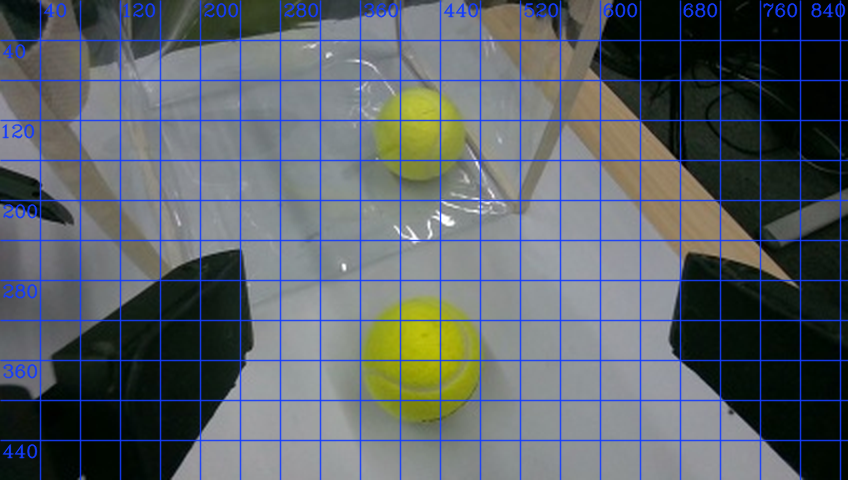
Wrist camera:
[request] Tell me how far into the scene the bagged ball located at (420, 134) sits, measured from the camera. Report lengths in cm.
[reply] 29.4 centimetres
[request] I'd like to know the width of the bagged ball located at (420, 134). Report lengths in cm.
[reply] 6.4 centimetres
